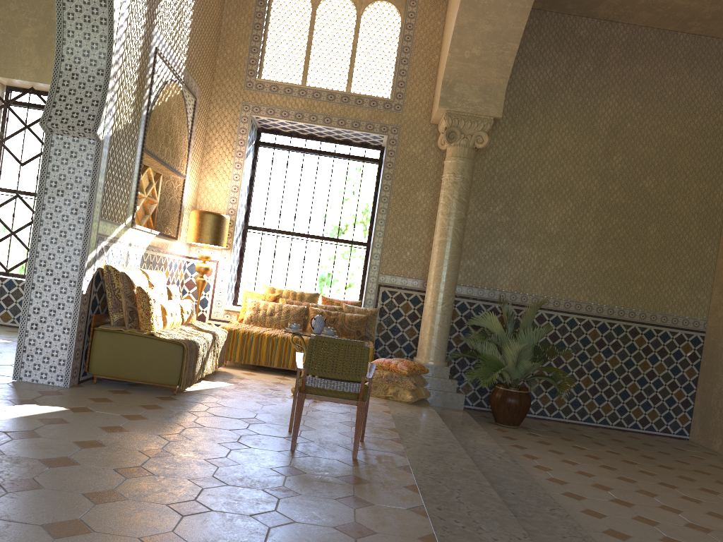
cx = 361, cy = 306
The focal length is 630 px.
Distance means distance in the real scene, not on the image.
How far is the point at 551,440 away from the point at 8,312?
1088 centimetres

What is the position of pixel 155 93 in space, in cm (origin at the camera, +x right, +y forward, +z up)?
(-312, 946, 322)

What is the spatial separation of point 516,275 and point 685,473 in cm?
490

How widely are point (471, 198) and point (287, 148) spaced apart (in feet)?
13.7

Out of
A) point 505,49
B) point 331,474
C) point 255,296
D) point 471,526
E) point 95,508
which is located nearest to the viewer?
point 95,508

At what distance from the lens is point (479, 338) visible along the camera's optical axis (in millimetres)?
11203

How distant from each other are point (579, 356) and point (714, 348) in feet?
8.70

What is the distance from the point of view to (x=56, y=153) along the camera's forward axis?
7724 mm

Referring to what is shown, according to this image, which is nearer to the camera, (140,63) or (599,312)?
(140,63)

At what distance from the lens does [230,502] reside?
468 cm

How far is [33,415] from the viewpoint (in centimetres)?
632

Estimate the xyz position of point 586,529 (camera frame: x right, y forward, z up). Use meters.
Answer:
(2.30, 6.40, -2.29)

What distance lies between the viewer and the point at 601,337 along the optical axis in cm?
1300

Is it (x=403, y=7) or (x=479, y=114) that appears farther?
(x=403, y=7)

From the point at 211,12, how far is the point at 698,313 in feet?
37.6

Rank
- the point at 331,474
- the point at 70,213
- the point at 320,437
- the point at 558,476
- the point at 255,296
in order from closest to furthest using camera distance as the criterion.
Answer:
the point at 331,474 < the point at 320,437 < the point at 70,213 < the point at 558,476 < the point at 255,296

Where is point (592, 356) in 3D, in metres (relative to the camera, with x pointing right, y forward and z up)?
(4.80, 13.01, -1.04)

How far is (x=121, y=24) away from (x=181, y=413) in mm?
4922

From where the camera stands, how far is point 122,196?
8.71 metres

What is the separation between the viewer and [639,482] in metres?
8.77

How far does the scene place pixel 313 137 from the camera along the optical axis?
1371 centimetres

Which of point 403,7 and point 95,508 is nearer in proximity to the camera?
point 95,508

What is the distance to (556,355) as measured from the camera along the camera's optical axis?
39.6 feet
